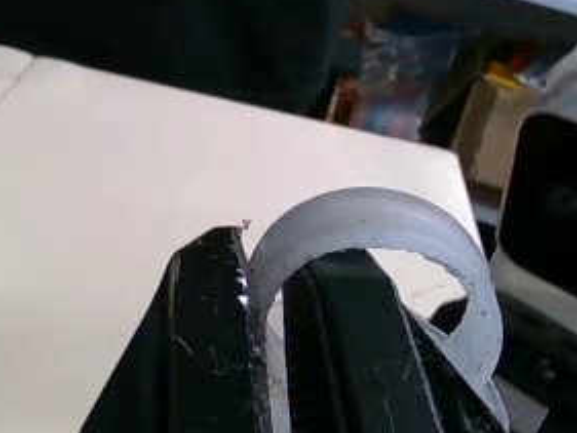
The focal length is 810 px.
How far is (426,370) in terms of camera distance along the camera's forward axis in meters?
0.076

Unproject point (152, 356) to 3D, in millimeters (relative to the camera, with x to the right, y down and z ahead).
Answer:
(-12, 13, 72)

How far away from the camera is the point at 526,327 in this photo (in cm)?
19.1

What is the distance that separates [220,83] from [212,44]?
40 millimetres

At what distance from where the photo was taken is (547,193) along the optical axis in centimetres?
16.1

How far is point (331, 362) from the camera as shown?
7.2 centimetres

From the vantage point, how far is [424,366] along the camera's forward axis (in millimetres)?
75

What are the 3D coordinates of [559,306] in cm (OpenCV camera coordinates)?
(6.1, 2.0, 19.3)

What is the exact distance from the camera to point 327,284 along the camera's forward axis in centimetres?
8.0

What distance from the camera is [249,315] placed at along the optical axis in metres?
0.076

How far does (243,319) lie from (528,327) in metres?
0.130

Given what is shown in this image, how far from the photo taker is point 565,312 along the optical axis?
0.193 metres

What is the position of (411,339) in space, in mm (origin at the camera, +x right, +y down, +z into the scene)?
(11, 11, 76)

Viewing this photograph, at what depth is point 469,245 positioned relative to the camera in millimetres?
104
